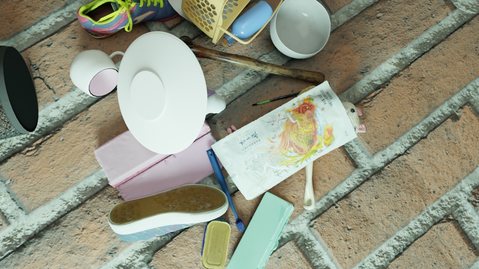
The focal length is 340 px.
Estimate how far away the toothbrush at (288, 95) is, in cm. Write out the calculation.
Edge pixels: (251, 105), (317, 85)
Actual span parallel to the image plane ≈ 15.6 cm
Apparent span = √((317 - 251)² + (105 - 85)²) = 69 px
Distance = focal length × actual span / apparent span = 340 × 15.6 / 69 = 76.9 cm
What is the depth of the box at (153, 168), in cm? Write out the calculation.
Edge pixels: (103, 170), (215, 141)
Actual span parallel to the image plane ≈ 24.2 cm
Apparent span = √((215 - 103)² + (170 - 141)²) = 116 px
Distance = focal length × actual span / apparent span = 340 × 24.2 / 116 = 70.9 cm
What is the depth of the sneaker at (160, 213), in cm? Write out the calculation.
Edge pixels: (110, 226), (225, 195)
Actual span parallel to the image plane ≈ 24.4 cm
Apparent span = √((225 - 110)² + (226 - 195)²) = 119 px
Distance = focal length × actual span / apparent span = 340 × 24.4 / 119 = 69.7 cm
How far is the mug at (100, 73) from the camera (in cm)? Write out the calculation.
Edge pixels: (69, 73), (118, 73)
Actual span parallel to the image plane ≈ 10.0 cm
Apparent span = 118 - 69 = 49 px
Distance = focal length × actual span / apparent span = 340 × 10.0 / 49 = 69.4 cm
